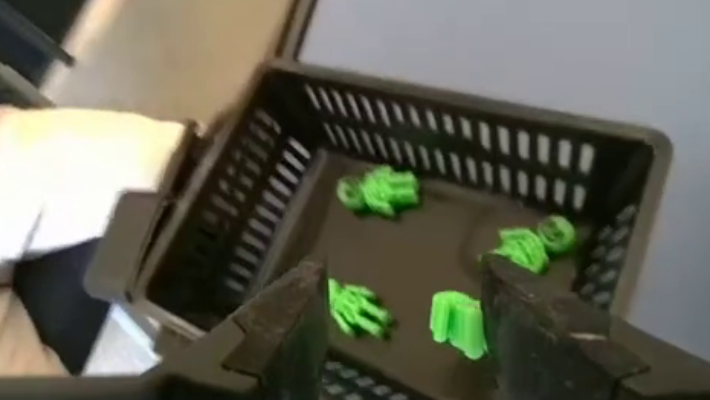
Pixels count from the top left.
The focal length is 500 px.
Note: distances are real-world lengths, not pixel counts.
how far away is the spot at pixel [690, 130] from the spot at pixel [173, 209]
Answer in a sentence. The 3D distance between the spot at pixel [173, 209] and the spot at pixel [690, 130] comes to 20.7 centimeters.
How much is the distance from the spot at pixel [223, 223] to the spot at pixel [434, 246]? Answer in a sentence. From the spot at pixel [223, 223] to the spot at pixel [434, 246] it is 8.8 centimeters.
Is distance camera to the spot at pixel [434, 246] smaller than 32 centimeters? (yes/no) yes
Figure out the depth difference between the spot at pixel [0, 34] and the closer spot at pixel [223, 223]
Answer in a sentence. The offset in depth of the spot at pixel [0, 34] relative to the spot at pixel [223, 223] is 142.1 centimeters.
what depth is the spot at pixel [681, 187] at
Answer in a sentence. The spot at pixel [681, 187] sits 18.4 centimeters from the camera.
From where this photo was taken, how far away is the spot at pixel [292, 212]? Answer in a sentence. The camera is separated from the spot at pixel [292, 212] by 23.3 centimeters.
